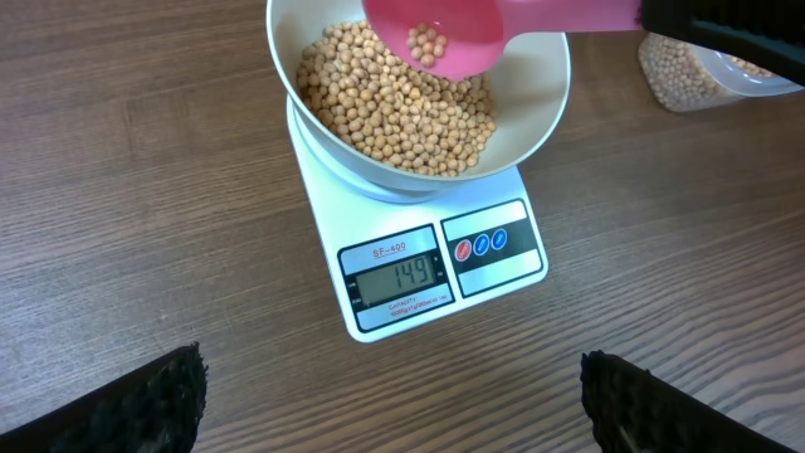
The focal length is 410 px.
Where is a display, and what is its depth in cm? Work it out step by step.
Location: (406, 276)
Endpoints: (360, 291), (432, 267)
Size in the image = √((432 - 360)² + (291 - 267)²) = 76 px
Actual size ≈ 5.0 cm
Depth = focal length × actual size / size in the image = 410 × 5.0 / 76 = 27.0 cm
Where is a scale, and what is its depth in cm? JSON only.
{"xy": [429, 253], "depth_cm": 27.4}
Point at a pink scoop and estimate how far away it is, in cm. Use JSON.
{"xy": [479, 24], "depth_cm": 19.3}
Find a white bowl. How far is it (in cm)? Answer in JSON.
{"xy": [532, 68], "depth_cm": 25.6}
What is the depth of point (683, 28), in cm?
14.2
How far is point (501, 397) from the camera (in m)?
0.28
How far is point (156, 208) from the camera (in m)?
0.26
